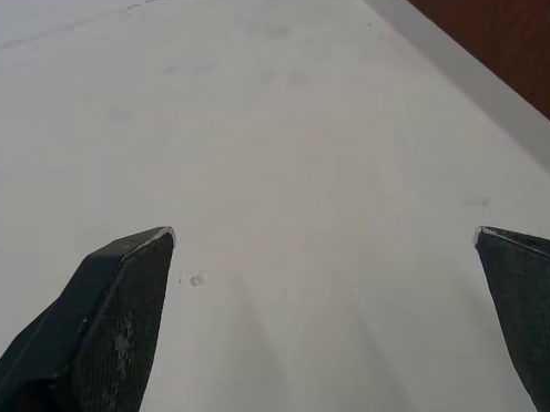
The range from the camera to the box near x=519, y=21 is 7 inches.
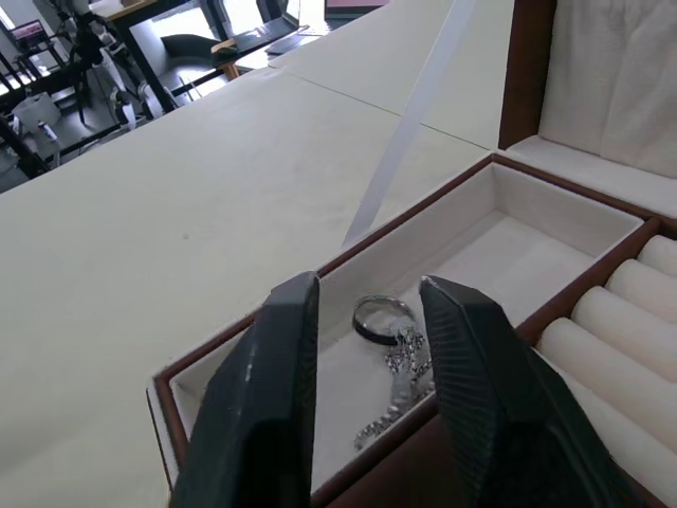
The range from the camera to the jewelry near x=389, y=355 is 6 inches.
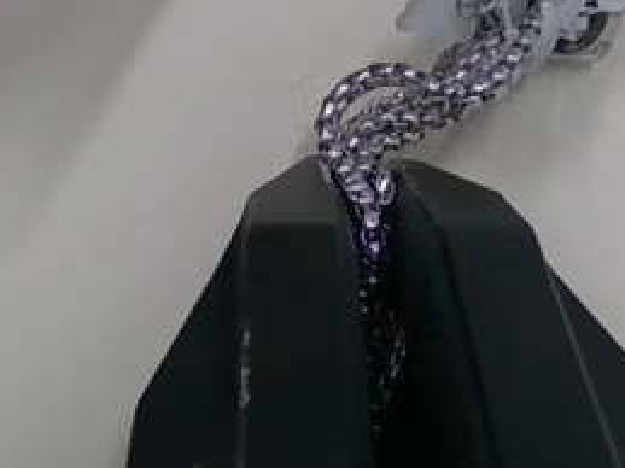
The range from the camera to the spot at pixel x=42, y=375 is 4 inches.
